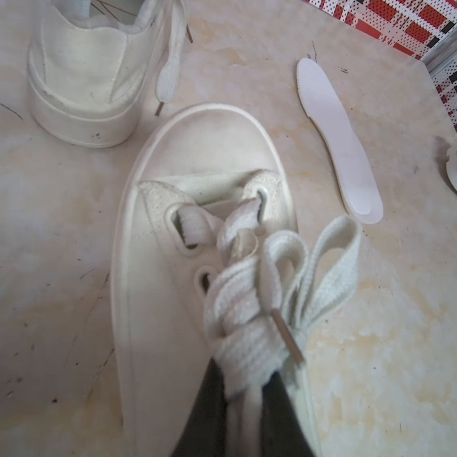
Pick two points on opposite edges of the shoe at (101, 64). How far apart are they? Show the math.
True size ≈ 12.9 cm
Endpoints: (27, 64), (179, 64)
Apparent size = 179 - 27 = 152 px
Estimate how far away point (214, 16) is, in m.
0.354
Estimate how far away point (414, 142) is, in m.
0.462
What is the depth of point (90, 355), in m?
0.170
